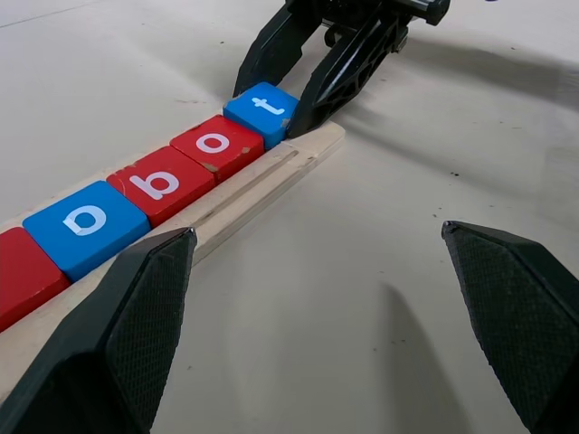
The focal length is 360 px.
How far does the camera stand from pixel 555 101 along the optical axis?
0.722 feet

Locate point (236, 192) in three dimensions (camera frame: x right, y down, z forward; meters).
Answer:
(-0.022, -0.010, 0.144)

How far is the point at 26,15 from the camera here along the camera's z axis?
0.252m

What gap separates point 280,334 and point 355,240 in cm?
4.8

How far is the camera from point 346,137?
0.180 m

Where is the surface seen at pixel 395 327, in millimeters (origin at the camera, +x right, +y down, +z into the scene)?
(33, 35, 112)

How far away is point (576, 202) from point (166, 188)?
176 mm

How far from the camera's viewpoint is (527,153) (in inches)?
7.11

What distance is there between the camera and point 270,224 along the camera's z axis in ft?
0.456

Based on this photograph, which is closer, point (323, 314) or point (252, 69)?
point (323, 314)

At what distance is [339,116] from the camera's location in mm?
193

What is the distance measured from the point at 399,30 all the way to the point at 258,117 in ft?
0.278

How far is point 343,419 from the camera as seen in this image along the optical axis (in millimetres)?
93

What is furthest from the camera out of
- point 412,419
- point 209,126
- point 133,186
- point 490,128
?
point 490,128

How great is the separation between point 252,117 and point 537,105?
0.177m

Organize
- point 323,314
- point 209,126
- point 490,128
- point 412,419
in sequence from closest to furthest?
1. point 412,419
2. point 323,314
3. point 209,126
4. point 490,128

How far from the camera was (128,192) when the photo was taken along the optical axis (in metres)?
0.134

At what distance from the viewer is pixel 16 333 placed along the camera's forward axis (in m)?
0.099

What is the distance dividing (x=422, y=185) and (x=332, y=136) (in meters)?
0.049

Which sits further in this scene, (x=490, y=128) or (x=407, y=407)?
(x=490, y=128)

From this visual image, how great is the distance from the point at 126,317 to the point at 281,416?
0.053 m

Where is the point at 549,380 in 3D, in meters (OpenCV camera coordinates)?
(0.045, 0.029, 0.061)

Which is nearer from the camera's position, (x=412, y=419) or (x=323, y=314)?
(x=412, y=419)
